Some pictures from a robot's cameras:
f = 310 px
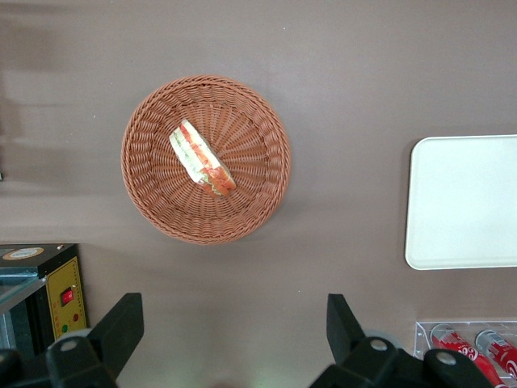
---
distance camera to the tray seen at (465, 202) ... 61.5 centimeters
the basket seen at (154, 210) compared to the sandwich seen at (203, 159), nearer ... The sandwich
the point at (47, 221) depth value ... 61.9 centimeters
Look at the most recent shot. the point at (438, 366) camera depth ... 9.2 centimeters
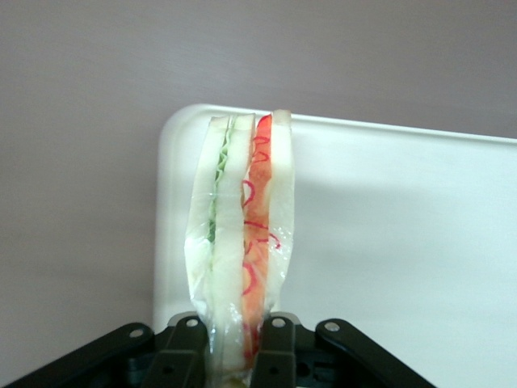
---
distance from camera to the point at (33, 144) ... 25.0 centimeters
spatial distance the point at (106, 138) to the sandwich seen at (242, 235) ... 18.2 centimeters
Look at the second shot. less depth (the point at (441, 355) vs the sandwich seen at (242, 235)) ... The sandwich seen at (242, 235)
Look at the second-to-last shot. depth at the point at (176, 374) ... 68.8 centimeters
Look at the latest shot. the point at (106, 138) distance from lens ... 25.0 centimeters
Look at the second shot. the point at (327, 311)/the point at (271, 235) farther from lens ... The point at (327, 311)
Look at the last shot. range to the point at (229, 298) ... 11.5 centimeters
